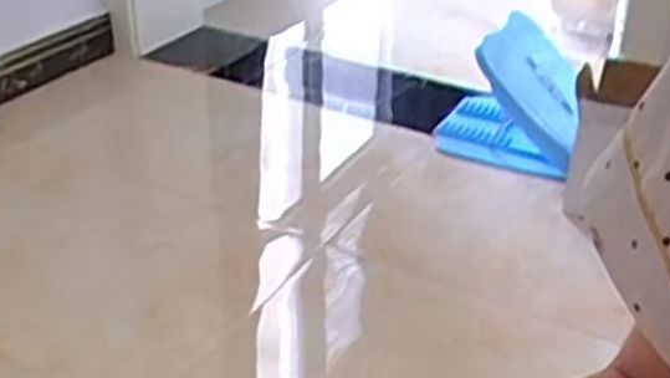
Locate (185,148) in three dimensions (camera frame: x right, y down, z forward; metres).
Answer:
(-0.272, -0.074, 1.640)

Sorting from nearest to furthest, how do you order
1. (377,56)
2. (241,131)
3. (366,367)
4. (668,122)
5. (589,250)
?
(668,122) → (366,367) → (589,250) → (241,131) → (377,56)

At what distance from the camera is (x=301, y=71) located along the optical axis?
259.5cm

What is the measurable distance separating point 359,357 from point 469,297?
0.679 ft

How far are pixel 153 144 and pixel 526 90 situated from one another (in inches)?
26.52

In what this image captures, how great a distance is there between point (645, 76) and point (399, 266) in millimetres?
512

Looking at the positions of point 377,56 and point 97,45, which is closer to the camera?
point 97,45

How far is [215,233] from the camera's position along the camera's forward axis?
1435mm

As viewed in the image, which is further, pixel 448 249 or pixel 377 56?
pixel 377 56

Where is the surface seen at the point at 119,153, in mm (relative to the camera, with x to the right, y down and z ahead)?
(-364, -60, 1526)

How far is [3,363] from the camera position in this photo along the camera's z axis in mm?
1101

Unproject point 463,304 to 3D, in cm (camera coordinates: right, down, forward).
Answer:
(18.0, 16.2, 125.7)

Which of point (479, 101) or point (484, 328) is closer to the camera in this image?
point (484, 328)

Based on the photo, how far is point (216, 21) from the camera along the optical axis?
211.5cm

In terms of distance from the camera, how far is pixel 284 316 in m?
1.200

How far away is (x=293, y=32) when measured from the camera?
2465 mm

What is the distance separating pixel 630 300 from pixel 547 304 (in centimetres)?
92.9

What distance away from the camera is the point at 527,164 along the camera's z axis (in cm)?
157.2

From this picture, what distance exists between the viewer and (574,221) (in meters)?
1.401

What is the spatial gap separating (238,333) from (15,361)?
284mm

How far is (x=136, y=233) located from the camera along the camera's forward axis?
4.475 feet

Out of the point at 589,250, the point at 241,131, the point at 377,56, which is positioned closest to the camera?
the point at 589,250

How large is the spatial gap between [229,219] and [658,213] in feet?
3.821
